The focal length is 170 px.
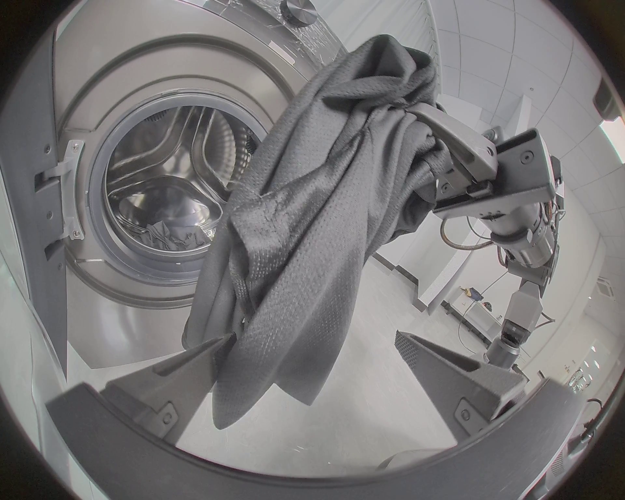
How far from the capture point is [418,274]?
2.25m

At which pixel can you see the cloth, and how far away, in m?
[307, 246], 0.077 m

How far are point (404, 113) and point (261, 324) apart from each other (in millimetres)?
145

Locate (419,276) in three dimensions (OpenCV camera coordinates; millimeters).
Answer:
(1581, 406, 2215)

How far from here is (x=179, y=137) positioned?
0.34 m

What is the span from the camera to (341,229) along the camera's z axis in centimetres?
7.9

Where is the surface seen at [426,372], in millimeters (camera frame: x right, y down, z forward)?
(57, 62, 62)

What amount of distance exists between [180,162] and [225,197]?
0.20 metres

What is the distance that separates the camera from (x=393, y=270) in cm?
234.9

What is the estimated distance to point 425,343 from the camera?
0.07m

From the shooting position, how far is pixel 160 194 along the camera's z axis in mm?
411

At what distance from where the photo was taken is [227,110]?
0.18m

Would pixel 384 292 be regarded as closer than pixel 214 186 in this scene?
No

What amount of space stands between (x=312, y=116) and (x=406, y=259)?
8.709 ft

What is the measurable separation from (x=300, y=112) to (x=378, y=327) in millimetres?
1217

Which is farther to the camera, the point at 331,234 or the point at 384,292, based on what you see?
the point at 384,292

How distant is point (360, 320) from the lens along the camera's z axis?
1.01 meters

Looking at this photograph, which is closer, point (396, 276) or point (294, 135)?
point (294, 135)
